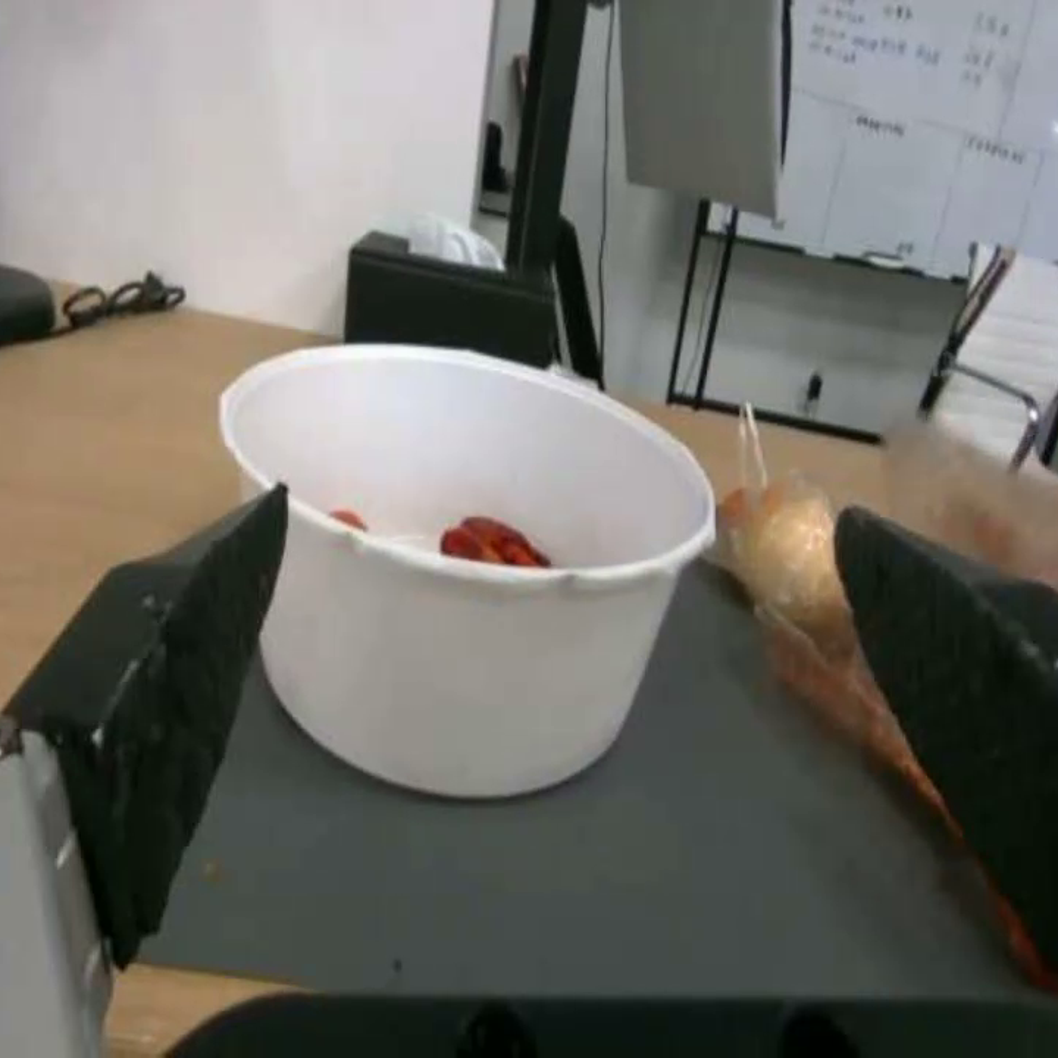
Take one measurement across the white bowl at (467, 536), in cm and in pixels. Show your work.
Real size ≈ 21.9 cm
Endpoints: (467, 353), (467, 795)
Apparent size = 795 - 353 = 442 px
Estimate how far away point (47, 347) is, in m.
0.622
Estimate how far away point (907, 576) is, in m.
0.103
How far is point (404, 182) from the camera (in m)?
0.771
